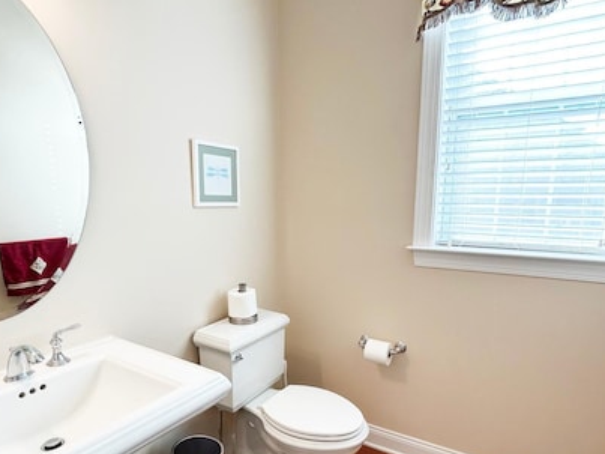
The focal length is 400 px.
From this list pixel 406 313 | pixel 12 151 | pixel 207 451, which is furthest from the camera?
pixel 406 313

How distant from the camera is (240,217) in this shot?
6.53 feet

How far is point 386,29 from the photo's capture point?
1.90m

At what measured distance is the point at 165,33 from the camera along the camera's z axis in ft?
5.33

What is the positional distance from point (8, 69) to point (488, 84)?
66.0 inches

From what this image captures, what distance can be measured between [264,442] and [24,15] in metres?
1.78

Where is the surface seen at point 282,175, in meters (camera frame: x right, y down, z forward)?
(-0.10, -0.27, 2.24)

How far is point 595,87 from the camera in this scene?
4.96 ft

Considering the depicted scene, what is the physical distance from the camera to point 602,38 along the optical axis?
1.50m

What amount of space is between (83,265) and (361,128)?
4.38ft

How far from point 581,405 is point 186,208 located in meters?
1.83

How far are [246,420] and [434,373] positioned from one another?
93 centimetres

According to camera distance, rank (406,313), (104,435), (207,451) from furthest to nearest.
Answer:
1. (406,313)
2. (207,451)
3. (104,435)

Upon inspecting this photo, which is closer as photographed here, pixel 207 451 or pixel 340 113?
pixel 207 451

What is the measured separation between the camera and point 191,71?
1.72m

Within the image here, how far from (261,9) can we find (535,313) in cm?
187

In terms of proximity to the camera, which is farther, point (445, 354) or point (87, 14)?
point (445, 354)

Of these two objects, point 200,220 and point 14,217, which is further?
point 200,220

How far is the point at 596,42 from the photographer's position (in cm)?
151

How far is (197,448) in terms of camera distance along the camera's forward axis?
1.60 m

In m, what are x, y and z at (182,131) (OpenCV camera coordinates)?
(-0.48, -0.37, 1.68)

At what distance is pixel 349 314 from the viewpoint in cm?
207

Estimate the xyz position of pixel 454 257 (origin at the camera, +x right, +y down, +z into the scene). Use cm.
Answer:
(68, 15, 177)
